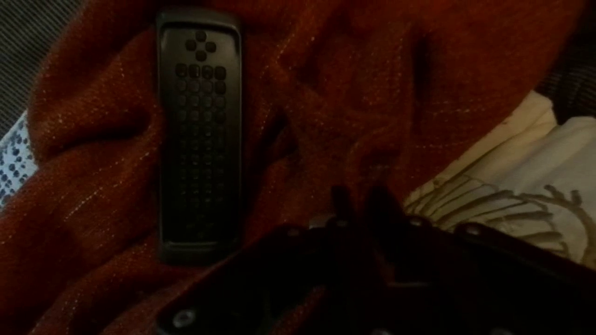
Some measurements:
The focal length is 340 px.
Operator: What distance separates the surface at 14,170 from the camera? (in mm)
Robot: 249 mm
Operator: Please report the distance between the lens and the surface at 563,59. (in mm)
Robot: 390 mm
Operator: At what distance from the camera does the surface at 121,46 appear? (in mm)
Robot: 191 mm
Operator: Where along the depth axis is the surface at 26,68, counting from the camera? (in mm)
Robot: 377 mm
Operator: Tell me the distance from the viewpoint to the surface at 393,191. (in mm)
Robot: 173 mm
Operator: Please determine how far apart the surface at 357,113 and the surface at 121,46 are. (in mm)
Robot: 137 mm
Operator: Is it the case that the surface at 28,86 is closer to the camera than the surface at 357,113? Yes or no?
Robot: no
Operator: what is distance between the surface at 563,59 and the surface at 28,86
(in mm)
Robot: 604 mm
